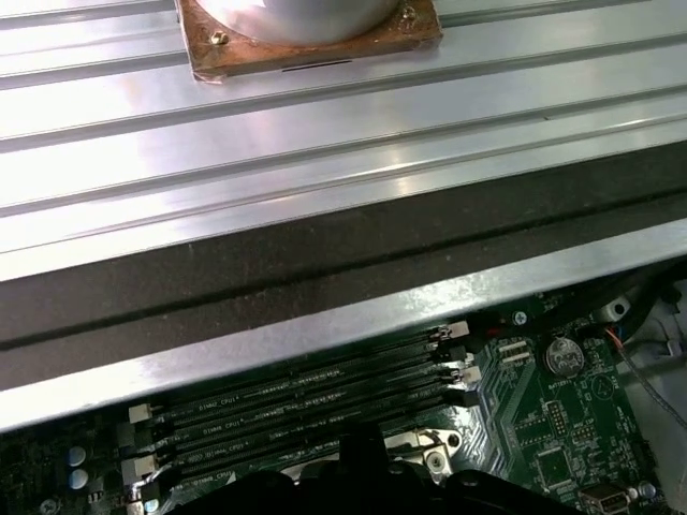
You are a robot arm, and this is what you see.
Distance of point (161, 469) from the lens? 173 millimeters
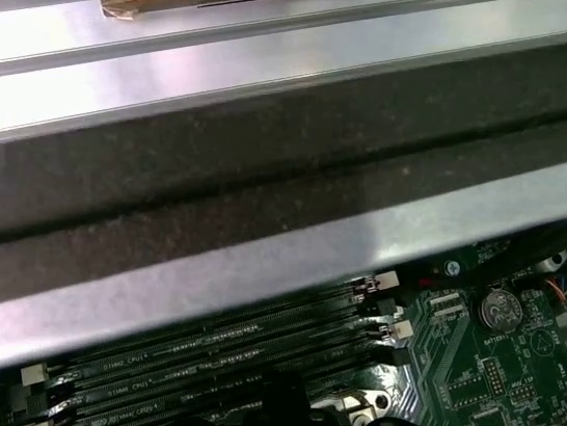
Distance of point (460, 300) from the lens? 196 millimeters
